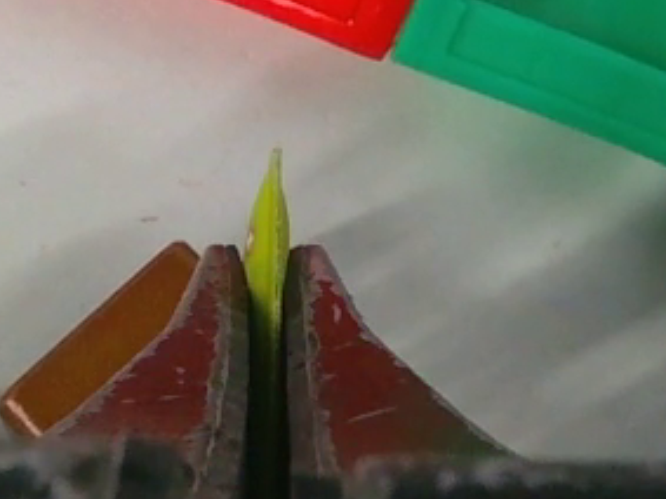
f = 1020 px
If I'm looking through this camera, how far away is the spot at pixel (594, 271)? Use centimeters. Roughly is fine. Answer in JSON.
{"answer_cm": 35}

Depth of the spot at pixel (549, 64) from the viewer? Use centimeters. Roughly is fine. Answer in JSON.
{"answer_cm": 33}

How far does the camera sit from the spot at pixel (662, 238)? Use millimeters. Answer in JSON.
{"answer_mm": 359}

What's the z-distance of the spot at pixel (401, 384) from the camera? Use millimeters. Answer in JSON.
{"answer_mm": 95}

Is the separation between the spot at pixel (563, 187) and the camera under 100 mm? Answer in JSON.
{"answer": false}

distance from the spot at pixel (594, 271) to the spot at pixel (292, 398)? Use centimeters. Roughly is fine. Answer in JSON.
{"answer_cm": 27}

